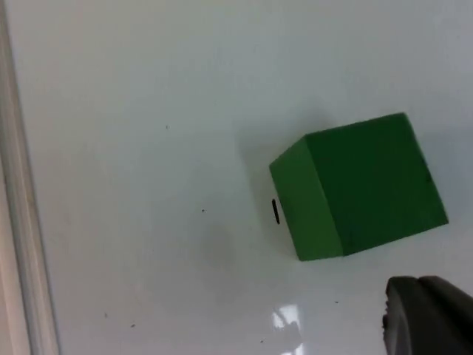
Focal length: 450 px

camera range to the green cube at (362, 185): 17.8 cm
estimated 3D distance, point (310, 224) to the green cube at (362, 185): 3.0 cm
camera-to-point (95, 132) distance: 21.7 cm
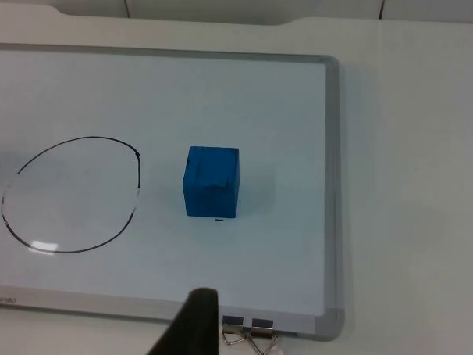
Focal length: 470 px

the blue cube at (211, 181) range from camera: 44.2 cm
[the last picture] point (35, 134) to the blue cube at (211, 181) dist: 25.8 cm
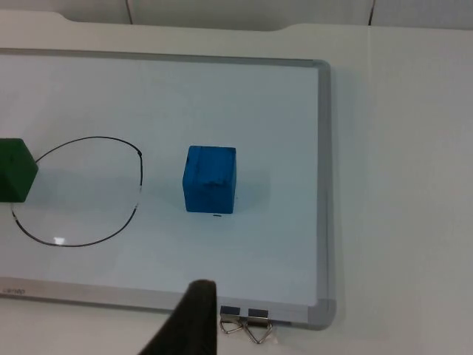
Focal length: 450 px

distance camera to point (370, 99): 59.7 cm
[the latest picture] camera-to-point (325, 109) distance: 58.1 cm
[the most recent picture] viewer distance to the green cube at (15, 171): 48.0 cm
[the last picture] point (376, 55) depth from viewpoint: 65.9 cm
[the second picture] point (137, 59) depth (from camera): 66.7 cm
